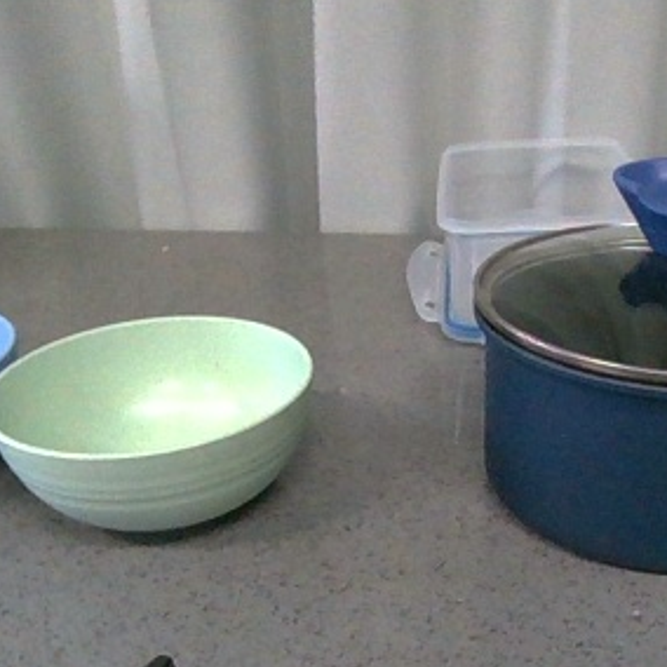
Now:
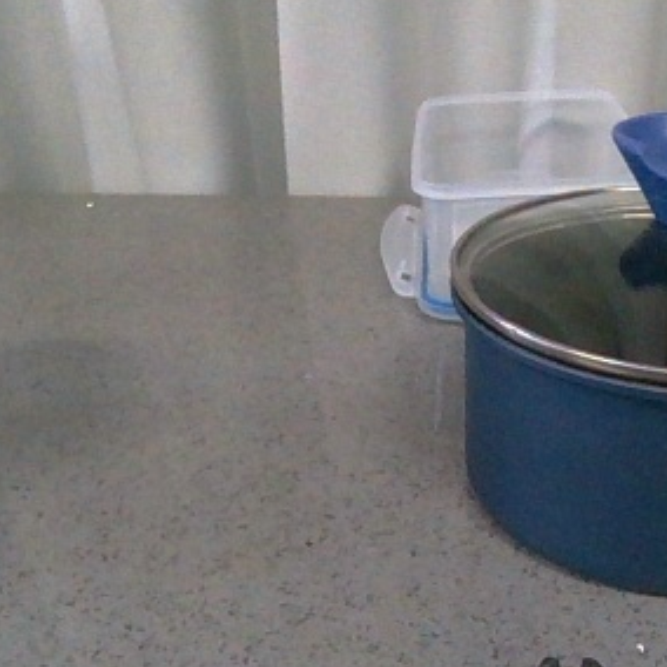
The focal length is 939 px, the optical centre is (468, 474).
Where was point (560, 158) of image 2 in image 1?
[570, 198]
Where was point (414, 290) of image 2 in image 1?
[438, 315]
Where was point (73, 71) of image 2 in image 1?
[127, 118]
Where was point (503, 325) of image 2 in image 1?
[519, 335]
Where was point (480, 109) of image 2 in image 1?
[498, 154]
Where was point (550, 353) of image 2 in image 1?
[559, 358]
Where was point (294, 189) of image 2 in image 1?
[327, 226]
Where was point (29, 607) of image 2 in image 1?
[106, 576]
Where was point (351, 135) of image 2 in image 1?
[379, 176]
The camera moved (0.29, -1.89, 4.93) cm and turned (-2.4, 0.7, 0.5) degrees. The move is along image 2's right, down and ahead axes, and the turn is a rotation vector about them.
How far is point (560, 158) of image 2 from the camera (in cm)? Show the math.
Same point in image 1: (570, 198)
Lens distortion: small
With the camera's turn undone = (570, 198) rotated by (2.4, -0.7, -0.5) degrees = (557, 154)
Disparity in y = 154 - 158 = -4 px, too small to triangulate
Depth by eye ≈ 67.0 cm
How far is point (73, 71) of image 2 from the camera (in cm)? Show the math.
Same point in image 1: (127, 118)
Lens distortion: small
With the camera's turn undone = (127, 118) rotated by (2.4, -0.7, -0.5) degrees = (105, 74)
Disparity in x = 105 - 73 = 32 px
Pixels from centre = 105 - 468 = -363 px
Depth = (focal length × move right - pixels from centre × move ahead) / disparity = (939 × 0.29 - (-363) × 4.93) / 32 = (272.31 - (-1789.59)) / 32 = 2061.9 / 32 = 64.4 cm
